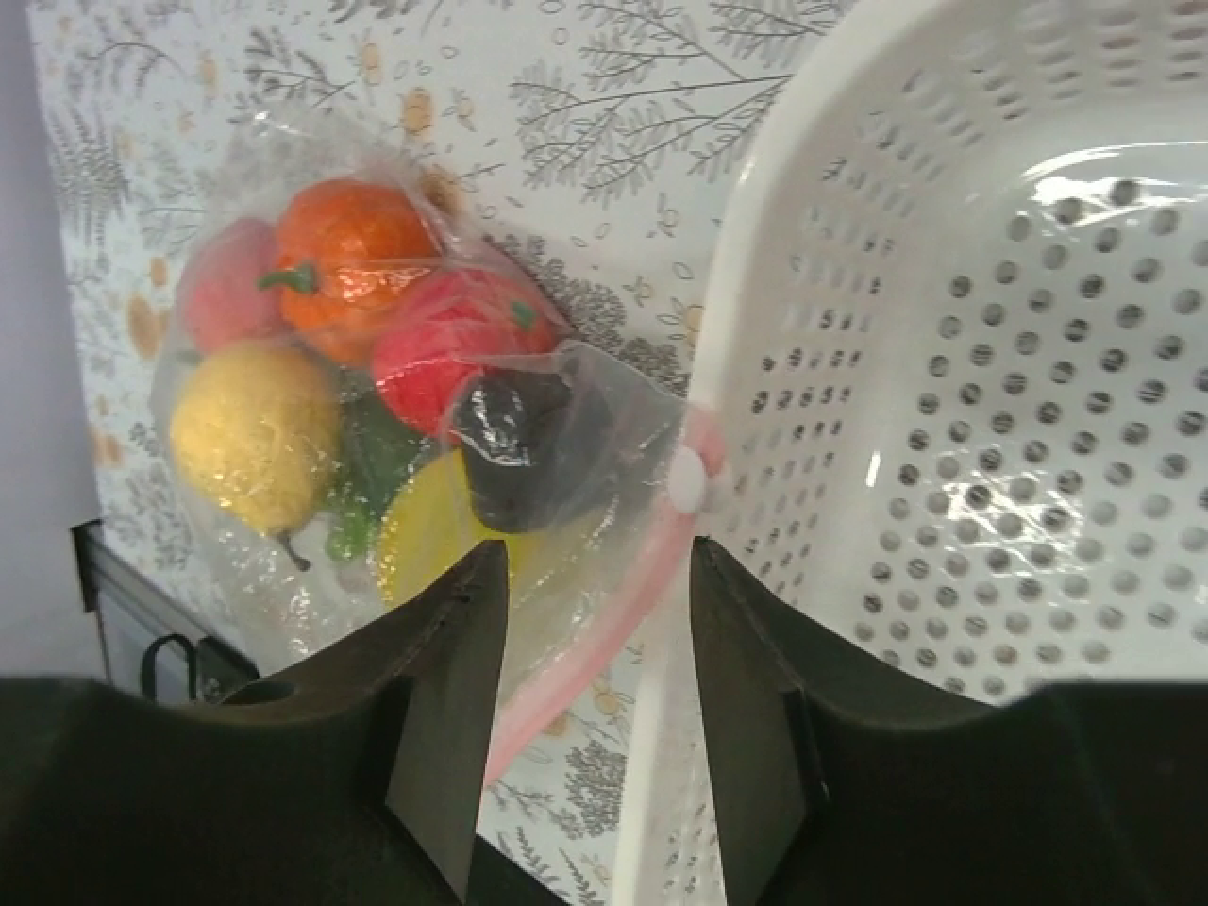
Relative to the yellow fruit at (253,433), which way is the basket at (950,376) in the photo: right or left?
Right

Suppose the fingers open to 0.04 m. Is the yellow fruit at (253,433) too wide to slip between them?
Yes

